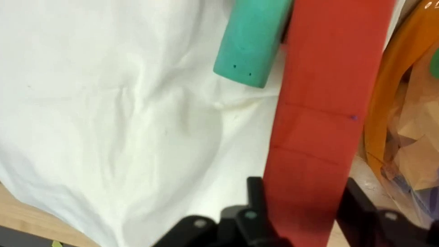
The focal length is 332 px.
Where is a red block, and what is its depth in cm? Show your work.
Pixel: (337, 50)
Endpoints: (275, 118), (359, 138)
Span in pixels = √((359 - 275)² + (138 - 118)²) = 86 px
Real span ≈ 3.7 cm
Distance = focal length × real span / span in pixels = 332 × 3.7 / 86 = 14.3 cm
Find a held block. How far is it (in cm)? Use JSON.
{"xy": [307, 185], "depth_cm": 15.2}
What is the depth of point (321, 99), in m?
0.139
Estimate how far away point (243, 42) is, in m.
0.210
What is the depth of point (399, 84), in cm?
29.1
